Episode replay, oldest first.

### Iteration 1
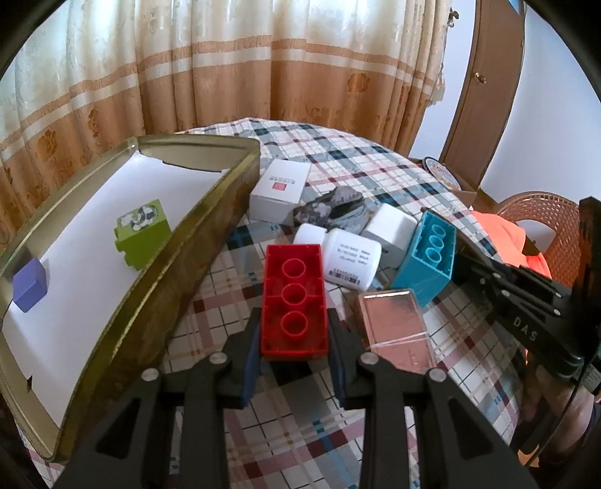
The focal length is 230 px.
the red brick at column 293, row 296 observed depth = 118 millimeters

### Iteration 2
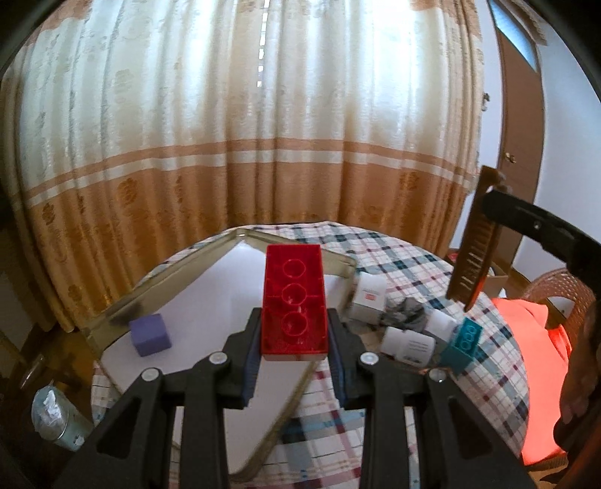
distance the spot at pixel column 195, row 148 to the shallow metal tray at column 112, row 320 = 528 millimeters
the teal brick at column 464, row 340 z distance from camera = 189 millimeters
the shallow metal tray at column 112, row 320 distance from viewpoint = 176 millimeters
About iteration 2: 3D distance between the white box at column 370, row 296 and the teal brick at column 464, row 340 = 130 millimeters
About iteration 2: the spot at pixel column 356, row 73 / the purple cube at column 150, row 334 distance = 713 millimeters
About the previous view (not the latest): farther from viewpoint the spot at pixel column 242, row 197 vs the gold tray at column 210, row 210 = the spot at pixel column 242, row 197
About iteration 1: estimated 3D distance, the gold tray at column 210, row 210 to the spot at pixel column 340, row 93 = 670 millimeters
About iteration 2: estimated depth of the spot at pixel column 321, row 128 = 533 millimeters
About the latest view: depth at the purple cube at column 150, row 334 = 185 millimeters
